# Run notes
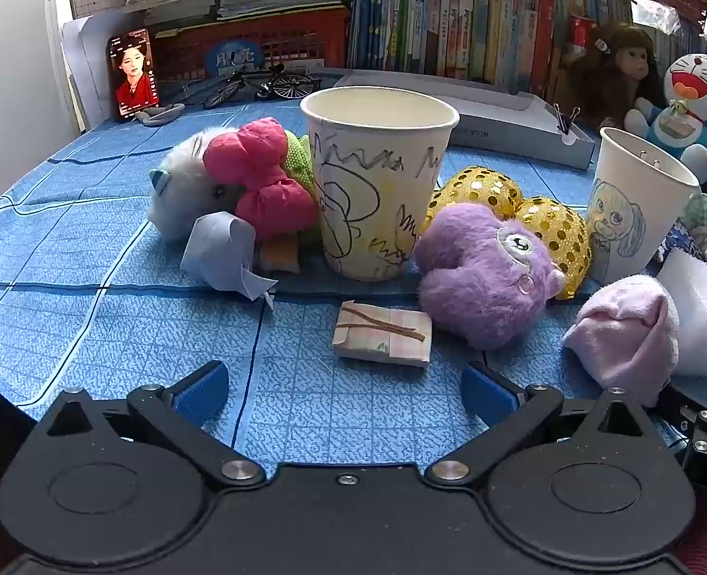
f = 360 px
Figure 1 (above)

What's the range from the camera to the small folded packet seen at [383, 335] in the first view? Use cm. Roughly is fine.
About 16 cm.
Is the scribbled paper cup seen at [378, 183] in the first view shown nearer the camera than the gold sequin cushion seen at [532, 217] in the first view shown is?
Yes.
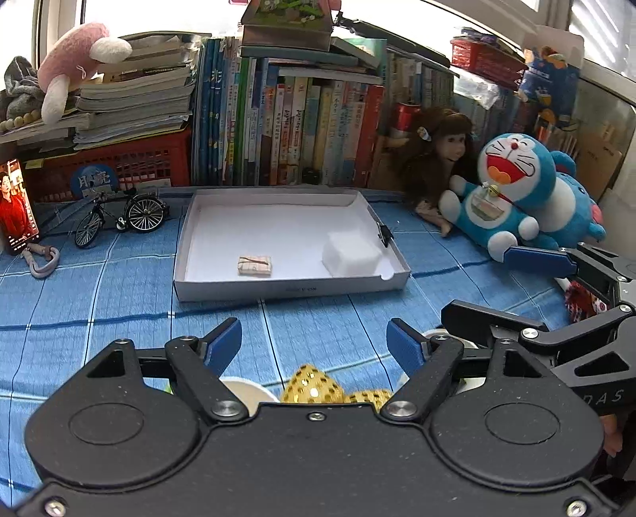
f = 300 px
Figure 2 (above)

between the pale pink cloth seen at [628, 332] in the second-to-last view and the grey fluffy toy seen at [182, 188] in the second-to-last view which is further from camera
The grey fluffy toy.
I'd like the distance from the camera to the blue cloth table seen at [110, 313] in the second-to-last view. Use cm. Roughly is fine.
About 17 cm.
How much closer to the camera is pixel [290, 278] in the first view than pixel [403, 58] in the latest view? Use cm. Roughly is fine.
33 cm.
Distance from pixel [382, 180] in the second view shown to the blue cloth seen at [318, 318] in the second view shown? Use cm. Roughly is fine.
About 39 cm.
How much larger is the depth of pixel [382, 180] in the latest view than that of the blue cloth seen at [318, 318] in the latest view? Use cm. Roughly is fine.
About 28 cm.
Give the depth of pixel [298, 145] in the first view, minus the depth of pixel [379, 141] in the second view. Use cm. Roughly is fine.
-40 cm.
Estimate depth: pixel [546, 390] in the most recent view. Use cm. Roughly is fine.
About 5 cm.
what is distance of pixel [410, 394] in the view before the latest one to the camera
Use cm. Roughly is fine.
About 15 cm.
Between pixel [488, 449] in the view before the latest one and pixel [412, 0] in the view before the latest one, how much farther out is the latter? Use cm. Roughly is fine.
About 39 cm.
